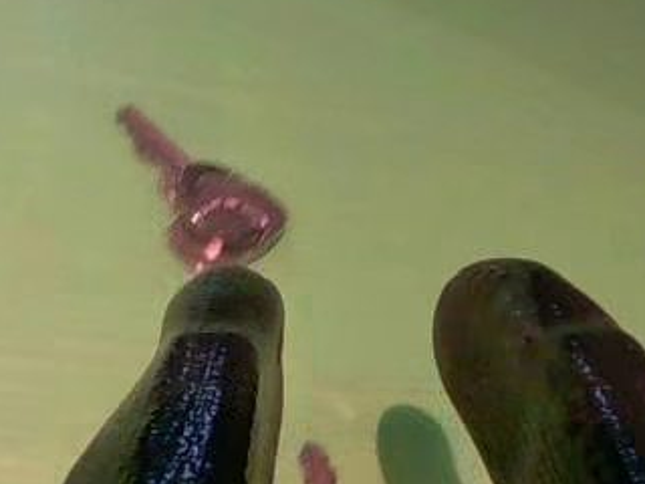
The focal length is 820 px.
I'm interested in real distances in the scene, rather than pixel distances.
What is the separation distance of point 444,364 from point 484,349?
1.6cm

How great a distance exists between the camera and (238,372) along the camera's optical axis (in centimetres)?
7.5

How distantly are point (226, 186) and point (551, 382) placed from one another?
0.116 m

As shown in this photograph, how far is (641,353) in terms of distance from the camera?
3.03 inches

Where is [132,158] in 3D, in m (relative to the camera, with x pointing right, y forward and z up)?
(-0.042, 0.179, 0.018)

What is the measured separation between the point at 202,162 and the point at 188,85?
25 millimetres

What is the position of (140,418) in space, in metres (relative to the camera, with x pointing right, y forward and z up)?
(-0.016, 0.070, -0.015)

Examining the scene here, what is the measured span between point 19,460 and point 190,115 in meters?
0.090

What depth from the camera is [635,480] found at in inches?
2.48

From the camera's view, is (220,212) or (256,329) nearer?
(256,329)

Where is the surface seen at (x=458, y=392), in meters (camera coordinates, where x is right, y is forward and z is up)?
(0.017, 0.104, -0.019)

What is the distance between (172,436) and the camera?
0.067 metres

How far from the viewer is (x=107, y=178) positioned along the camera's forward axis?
17.4cm

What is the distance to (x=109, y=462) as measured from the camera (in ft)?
0.216

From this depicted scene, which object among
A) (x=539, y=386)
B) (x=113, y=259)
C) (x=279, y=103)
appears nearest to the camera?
(x=539, y=386)

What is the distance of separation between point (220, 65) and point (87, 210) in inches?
2.30

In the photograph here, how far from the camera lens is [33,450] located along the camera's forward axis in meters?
0.135

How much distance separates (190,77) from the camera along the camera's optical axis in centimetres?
20.0

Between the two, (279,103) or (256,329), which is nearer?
(256,329)

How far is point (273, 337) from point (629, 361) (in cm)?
3.7

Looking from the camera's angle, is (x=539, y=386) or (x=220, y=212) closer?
(x=539, y=386)

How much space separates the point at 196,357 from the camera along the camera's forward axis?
7.6cm

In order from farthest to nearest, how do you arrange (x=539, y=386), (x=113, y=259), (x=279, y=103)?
(x=279, y=103) > (x=113, y=259) > (x=539, y=386)
